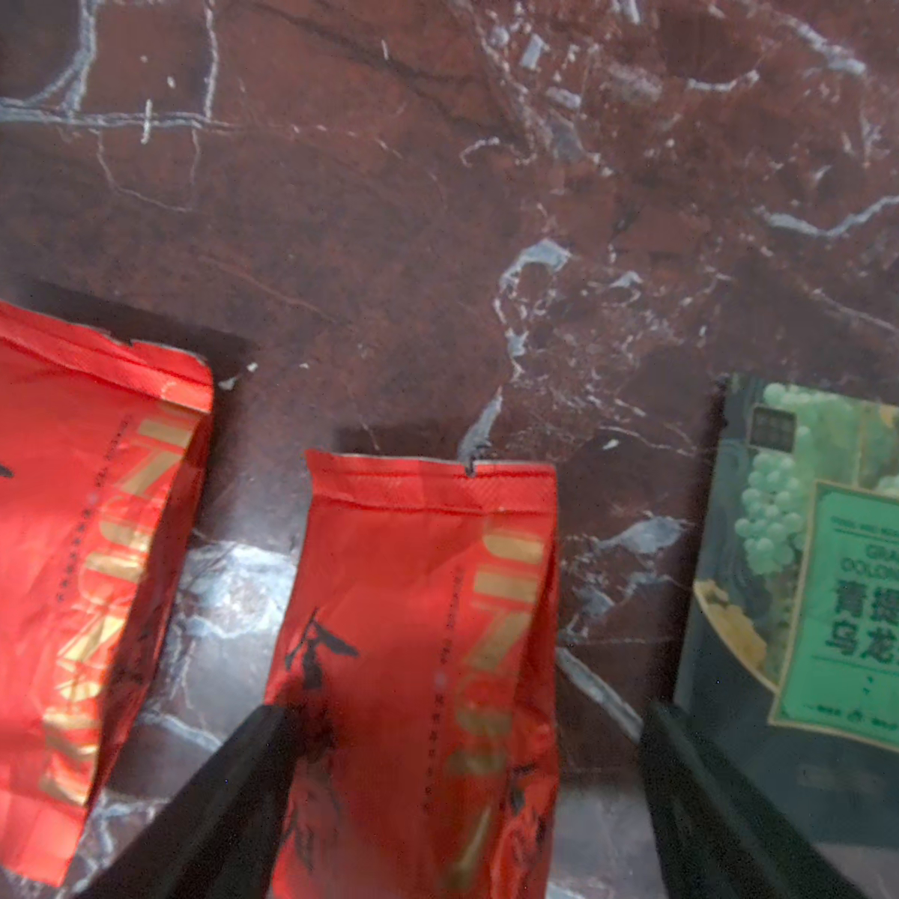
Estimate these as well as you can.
Taken left-right from the claw, the red tea bag at [4, 622] is located nine centimetres to the left.
The forward distance from the fingertips along the approach axis to the red tea bag at [4, 622] is one centimetre.
